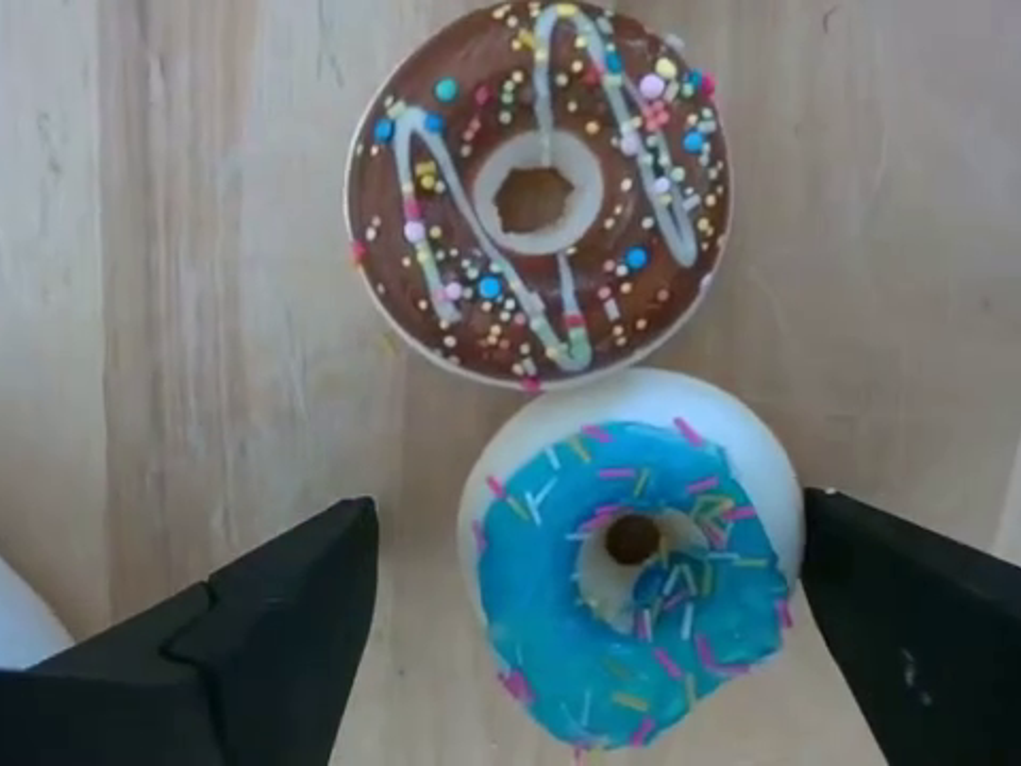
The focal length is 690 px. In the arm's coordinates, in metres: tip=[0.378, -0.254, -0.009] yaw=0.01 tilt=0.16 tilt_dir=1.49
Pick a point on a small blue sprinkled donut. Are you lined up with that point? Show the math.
Small blue sprinkled donut: pixel (632, 558)
Spot straight below the gripper: (584, 509)
Gap right in the picture: about 0.006 m
Gap up in the picture: about -0.004 m
Picture right, in the arm's axes = (cos(yaw), sin(yaw)) = (cos(0.01), sin(0.01)) = (1.000, 0.010)
Picture up, in the arm's axes = (-sin(yaw), cos(yaw)) = (-0.010, 1.000)
Move = gap right * picture right + gap up * picture up = 0.006 * (1.000, 0.010) + (-0.004) * (-0.010, 1.000) = (0.006, -0.004) m
Target = tip + move = (0.378, -0.254) + (0.006, -0.004) = (0.384, -0.258) m
Distance to move = sqrt(0.006^2 + (-0.004)^2) = 0.007 m
Lined up (within 0.02 m)? 0.007 < 0.02, so yes
